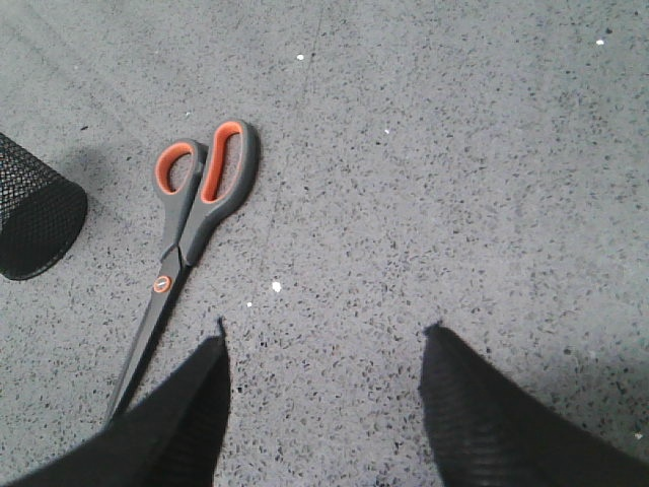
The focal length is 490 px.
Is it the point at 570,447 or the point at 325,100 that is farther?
the point at 325,100

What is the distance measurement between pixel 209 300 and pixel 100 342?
7.5 centimetres

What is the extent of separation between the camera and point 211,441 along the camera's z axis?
9.5cm

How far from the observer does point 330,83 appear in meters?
0.334

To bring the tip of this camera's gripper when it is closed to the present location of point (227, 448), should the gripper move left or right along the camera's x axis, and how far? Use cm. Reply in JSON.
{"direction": "left", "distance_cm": 4.9}

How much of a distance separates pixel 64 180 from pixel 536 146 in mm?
326

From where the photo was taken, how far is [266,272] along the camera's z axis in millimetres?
279

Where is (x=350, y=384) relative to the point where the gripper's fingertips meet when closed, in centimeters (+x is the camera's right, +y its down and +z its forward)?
(1.0, 3.8, 11.4)

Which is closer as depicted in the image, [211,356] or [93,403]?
[211,356]

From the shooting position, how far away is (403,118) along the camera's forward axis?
29.5 cm

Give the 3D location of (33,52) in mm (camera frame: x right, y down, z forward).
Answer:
(-309, -189, 525)

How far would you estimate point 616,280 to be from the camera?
0.688ft

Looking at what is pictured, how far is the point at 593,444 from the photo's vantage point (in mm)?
69

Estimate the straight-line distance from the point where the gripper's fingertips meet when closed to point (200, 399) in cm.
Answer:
3.7

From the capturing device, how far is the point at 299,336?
252 mm

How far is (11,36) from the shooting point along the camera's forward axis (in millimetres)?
568

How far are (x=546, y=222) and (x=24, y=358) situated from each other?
1.040 feet

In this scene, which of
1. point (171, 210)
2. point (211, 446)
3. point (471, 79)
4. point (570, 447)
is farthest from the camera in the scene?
point (171, 210)

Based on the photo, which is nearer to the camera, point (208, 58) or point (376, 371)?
point (376, 371)

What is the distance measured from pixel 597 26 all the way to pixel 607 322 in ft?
0.555

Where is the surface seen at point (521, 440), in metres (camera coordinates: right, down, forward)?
(0.027, 0.029, 0.070)

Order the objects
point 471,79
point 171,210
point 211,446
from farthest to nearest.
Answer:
point 171,210 > point 471,79 > point 211,446

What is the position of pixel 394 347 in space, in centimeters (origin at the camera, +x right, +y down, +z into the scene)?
(3.1, 5.3, 23.1)

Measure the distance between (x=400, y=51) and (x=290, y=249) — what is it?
5.92 inches

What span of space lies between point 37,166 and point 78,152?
5.3cm

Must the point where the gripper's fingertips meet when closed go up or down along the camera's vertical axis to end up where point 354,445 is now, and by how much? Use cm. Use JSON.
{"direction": "down", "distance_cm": 6.1}

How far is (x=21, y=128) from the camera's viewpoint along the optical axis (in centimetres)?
45.7
